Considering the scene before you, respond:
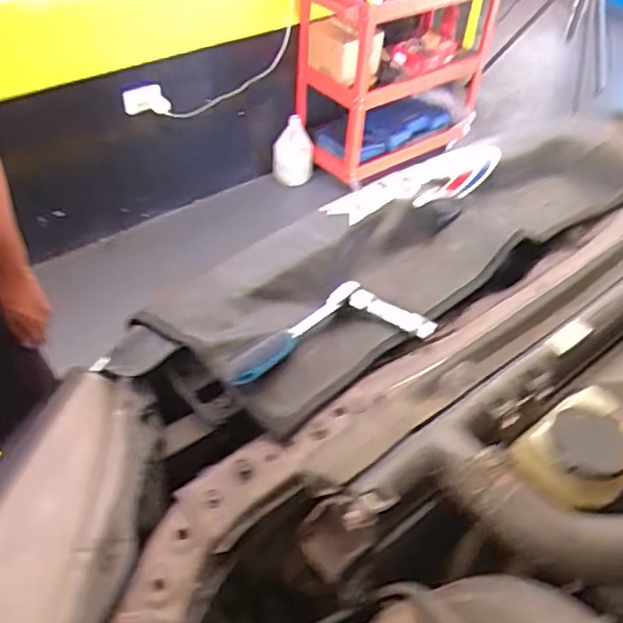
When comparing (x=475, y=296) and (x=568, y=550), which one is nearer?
(x=568, y=550)

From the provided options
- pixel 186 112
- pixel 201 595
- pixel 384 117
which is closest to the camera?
pixel 201 595

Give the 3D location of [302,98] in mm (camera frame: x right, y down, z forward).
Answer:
(-38, -902, 2568)

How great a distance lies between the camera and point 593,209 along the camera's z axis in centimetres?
79.0

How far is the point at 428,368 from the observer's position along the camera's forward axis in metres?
0.59

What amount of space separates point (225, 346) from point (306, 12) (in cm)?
205.6

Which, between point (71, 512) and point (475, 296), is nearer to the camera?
point (71, 512)

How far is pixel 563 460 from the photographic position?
48.7 centimetres

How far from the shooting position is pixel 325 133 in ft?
8.83

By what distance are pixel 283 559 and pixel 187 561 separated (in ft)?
0.45

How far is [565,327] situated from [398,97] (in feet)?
6.22

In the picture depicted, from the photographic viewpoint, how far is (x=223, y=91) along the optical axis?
2.16 metres

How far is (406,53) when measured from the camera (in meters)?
2.36

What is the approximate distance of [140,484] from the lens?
0.50 m

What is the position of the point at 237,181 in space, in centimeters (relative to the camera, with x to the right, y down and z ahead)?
(-30.2, -53.2, 247.5)

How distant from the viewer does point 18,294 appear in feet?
2.88

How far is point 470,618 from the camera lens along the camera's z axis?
0.42 metres

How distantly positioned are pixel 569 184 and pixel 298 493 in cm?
57.2

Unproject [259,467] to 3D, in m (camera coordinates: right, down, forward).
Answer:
(-0.042, 0.127, 0.502)

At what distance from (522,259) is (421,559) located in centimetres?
36.2

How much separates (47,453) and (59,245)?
184.7 cm

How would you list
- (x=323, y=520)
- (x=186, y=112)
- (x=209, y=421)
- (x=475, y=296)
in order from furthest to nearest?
(x=186, y=112)
(x=475, y=296)
(x=209, y=421)
(x=323, y=520)

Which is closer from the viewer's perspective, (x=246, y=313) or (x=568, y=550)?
(x=568, y=550)
